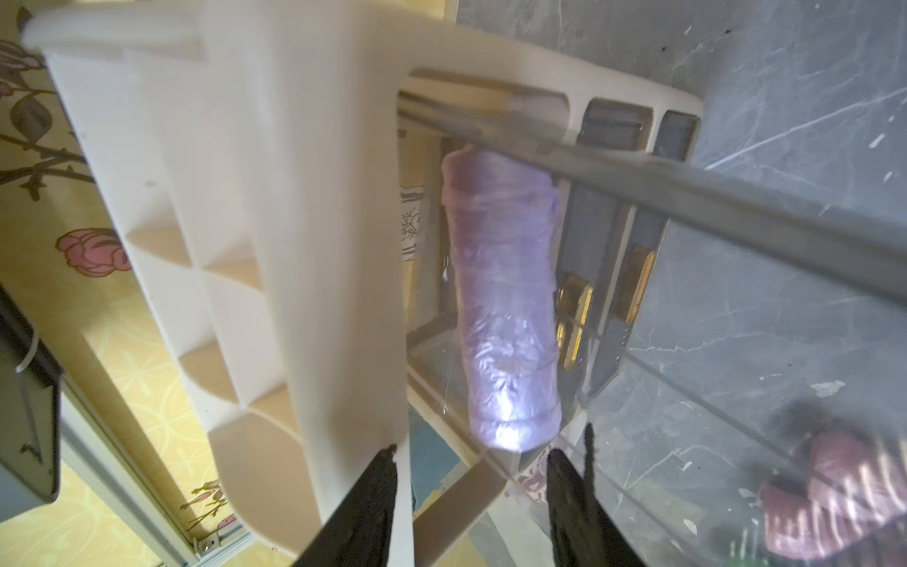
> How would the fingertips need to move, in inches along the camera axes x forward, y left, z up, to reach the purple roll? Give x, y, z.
(-0.1, -0.4, 2.9)
